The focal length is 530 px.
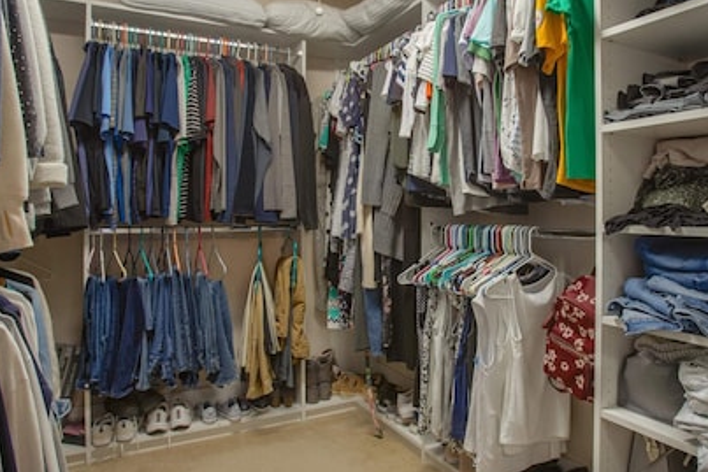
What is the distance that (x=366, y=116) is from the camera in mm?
2672

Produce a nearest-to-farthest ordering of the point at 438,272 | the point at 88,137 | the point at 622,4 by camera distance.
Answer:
the point at 622,4
the point at 438,272
the point at 88,137

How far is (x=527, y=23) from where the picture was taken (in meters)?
1.54

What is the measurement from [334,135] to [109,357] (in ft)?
5.23

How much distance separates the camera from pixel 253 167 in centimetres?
281

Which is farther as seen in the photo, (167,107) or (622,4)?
(167,107)

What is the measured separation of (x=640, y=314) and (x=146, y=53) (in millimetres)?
2433

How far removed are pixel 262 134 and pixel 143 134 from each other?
0.56m

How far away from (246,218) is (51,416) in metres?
1.33

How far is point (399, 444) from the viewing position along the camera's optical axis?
2675 millimetres

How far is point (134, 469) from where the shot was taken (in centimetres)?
258

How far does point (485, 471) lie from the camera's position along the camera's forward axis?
1794mm

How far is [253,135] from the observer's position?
2.80m

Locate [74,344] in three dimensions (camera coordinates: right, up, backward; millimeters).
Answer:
(-1465, -573, -2972)

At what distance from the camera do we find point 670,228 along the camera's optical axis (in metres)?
1.29

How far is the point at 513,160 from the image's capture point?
5.42 ft

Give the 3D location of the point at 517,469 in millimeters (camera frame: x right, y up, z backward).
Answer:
(578, -820, -1837)

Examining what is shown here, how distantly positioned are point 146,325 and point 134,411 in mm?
497

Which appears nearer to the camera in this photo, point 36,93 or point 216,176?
point 36,93

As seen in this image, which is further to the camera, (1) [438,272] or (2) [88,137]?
(2) [88,137]

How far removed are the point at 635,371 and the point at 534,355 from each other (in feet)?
1.17

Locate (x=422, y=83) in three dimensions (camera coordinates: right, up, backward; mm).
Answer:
(271, 597, -2029)

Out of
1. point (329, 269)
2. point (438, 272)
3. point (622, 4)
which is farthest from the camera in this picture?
point (329, 269)
